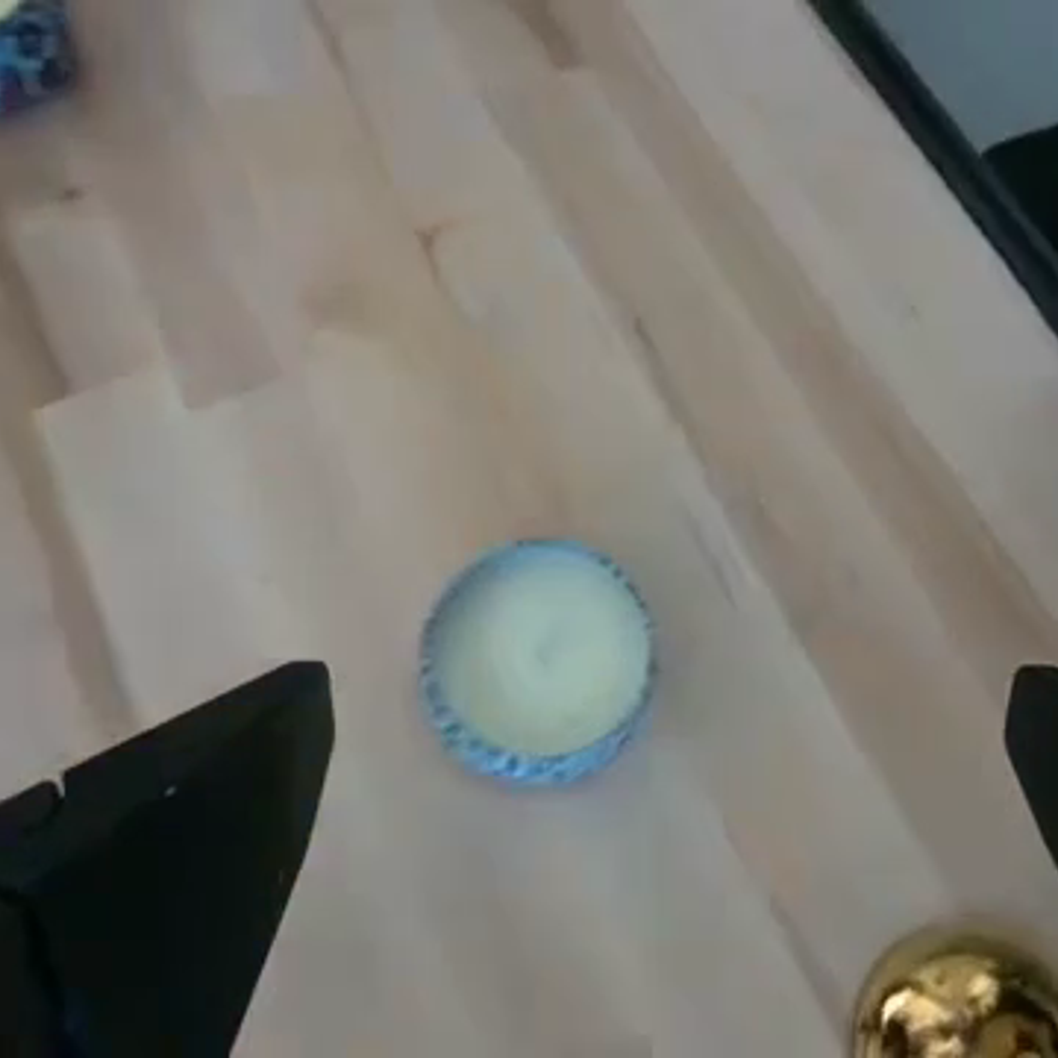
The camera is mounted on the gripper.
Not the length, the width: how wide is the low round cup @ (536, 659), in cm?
Approximately 6.0 cm.

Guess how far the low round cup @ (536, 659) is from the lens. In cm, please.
Approximately 24.7 cm.

